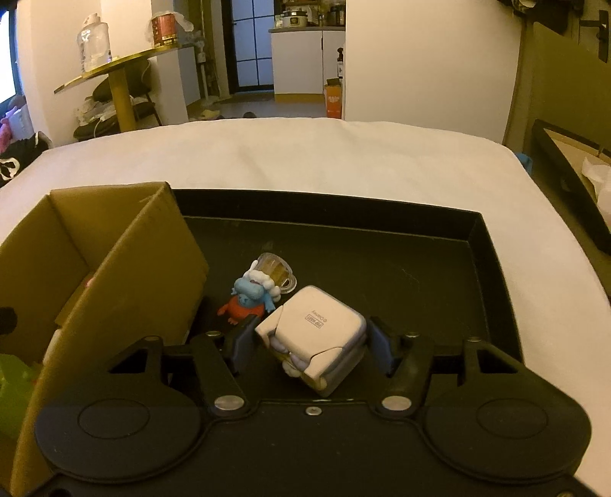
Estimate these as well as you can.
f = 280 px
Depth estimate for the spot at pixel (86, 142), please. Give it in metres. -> The depth is 0.650 metres.
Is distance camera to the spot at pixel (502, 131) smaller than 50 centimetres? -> nope
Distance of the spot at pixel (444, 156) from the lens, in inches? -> The depth is 16.1 inches.
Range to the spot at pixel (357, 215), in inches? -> Close to 10.0 inches.
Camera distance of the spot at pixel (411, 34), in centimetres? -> Maybe 99.8 centimetres.
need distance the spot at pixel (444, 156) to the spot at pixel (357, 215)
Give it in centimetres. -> Approximately 26.1 centimetres.
